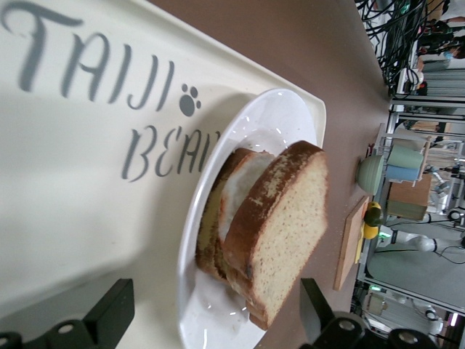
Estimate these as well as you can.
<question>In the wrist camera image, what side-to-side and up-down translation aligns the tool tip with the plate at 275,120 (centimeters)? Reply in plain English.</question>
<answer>Jog 4.4 cm right and 10.4 cm up.</answer>
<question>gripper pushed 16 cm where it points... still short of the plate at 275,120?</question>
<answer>No.</answer>
